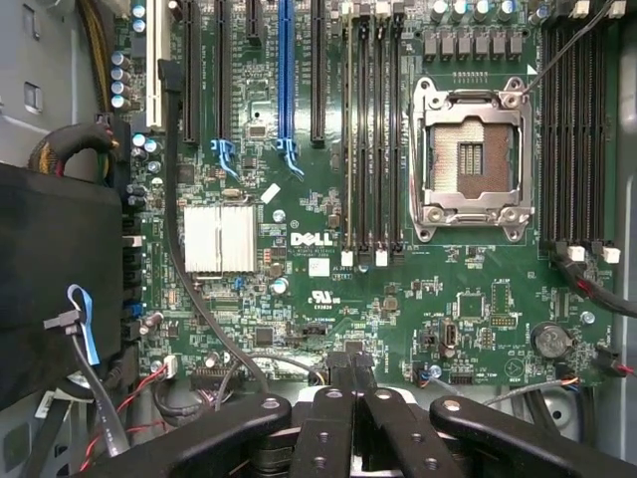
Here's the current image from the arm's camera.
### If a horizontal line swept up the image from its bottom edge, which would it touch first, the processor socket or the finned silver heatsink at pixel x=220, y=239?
the finned silver heatsink

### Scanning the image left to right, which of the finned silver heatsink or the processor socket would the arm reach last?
the processor socket

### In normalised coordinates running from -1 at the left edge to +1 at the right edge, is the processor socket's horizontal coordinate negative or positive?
positive

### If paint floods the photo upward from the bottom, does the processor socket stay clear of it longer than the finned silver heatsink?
yes

